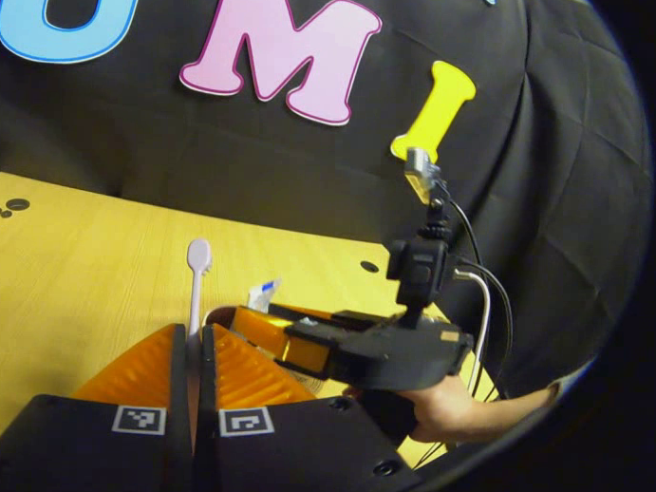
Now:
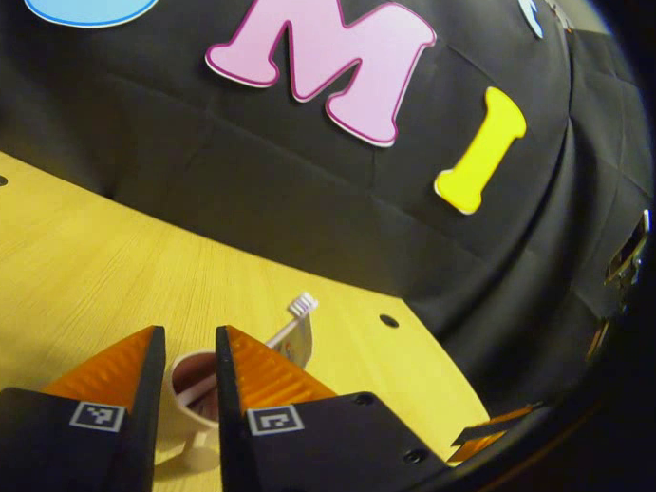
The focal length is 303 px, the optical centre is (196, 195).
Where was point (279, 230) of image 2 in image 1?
[263, 203]
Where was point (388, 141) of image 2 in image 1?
[344, 121]
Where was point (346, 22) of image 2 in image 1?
[297, 25]
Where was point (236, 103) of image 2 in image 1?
[211, 109]
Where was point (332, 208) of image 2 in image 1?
[304, 180]
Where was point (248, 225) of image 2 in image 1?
[236, 202]
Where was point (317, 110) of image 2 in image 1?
[279, 105]
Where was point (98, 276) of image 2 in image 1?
[134, 267]
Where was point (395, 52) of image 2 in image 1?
[343, 45]
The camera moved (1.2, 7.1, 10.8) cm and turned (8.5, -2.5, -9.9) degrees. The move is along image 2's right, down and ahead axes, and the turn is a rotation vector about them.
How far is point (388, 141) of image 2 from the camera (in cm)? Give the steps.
In image 1: (344, 121)
Lens distortion: too large to triangulate
Estimated depth ≈ 43.3 cm
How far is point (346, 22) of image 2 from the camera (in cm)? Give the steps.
In image 1: (297, 25)
Lens distortion: too large to triangulate
Estimated depth ≈ 36.5 cm
